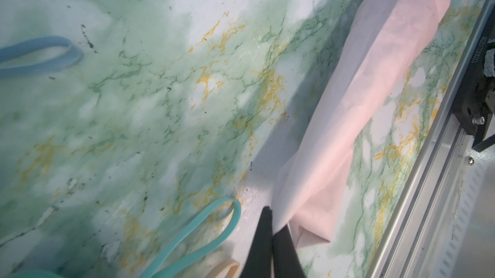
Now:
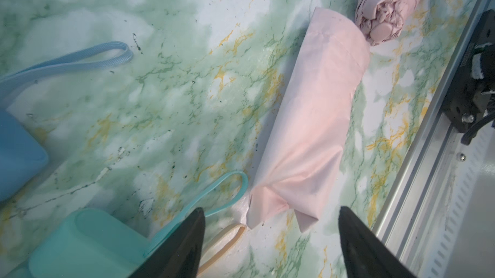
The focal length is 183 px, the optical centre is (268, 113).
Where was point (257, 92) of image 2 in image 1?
[251, 98]
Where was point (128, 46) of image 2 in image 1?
[74, 43]
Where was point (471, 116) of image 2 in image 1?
[482, 118]
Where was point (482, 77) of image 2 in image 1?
[494, 74]
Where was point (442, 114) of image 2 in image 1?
[452, 115]
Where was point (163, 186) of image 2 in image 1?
[132, 223]
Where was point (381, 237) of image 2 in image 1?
[388, 251]
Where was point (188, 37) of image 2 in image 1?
[160, 30]
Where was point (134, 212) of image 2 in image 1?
[95, 260]
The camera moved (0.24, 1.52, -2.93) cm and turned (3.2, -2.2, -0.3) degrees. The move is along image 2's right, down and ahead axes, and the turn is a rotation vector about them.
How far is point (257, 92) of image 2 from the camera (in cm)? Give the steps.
Match in image 1: (251, 98)
Lens distortion: small
Without the rotation = (251, 98) rotated by (-3.2, 2.2, 0.3) degrees = (258, 108)
Disparity in y = 108 - 92 = 16 px
Pixels from centre = 108 - 113 = -5 px
Depth = (focal length · move down - pixels from centre · move ahead) / disparity = (183 · 1.52 - (-5) · (-2.93)) / 16 = (278.16 - 14.65) / 16 = 263.51 / 16 = 16.5 cm
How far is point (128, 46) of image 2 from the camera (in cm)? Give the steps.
Match in image 1: (74, 43)
Lens distortion: small, but non-square pixels can throw off triangulation
Depth ≈ 13.2 cm
